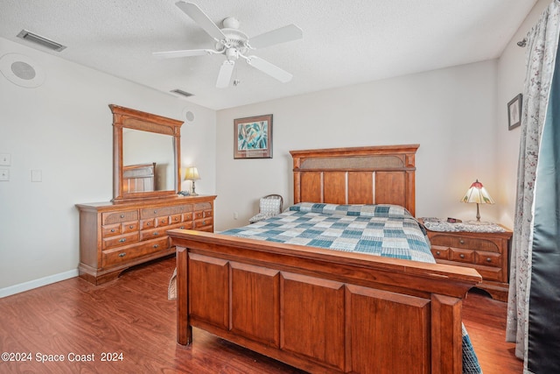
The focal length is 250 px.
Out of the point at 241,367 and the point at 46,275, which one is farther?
the point at 46,275

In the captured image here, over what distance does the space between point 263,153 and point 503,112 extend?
3215 mm

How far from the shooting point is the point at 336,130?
3.75 metres

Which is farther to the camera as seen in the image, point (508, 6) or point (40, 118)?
point (40, 118)

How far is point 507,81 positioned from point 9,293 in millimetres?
5533

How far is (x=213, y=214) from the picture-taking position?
15.1 feet

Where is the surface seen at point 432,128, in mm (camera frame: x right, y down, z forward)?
(1949, -748, 3146)

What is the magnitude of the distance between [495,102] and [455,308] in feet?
9.63

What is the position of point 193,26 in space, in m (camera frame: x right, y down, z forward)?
(-0.77, -1.42, 2.19)

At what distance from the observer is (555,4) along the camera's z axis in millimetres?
1439

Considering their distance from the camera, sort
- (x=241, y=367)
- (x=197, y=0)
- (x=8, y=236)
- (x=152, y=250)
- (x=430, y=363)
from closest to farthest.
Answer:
(x=430, y=363)
(x=241, y=367)
(x=197, y=0)
(x=8, y=236)
(x=152, y=250)

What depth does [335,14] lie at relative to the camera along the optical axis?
2.04 metres

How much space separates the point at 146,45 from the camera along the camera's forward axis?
253 centimetres

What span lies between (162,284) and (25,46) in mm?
2874

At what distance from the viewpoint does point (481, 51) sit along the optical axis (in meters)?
2.67

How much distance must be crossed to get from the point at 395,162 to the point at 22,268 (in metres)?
4.43

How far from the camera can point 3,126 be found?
2453mm

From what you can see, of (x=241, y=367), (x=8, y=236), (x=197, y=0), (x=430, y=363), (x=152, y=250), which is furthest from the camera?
(x=152, y=250)

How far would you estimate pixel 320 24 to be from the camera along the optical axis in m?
2.17

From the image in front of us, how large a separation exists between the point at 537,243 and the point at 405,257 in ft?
2.47

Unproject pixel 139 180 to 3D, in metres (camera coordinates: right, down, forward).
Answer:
(-2.03, -0.09, 3.56)

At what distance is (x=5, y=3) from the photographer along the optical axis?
193 centimetres
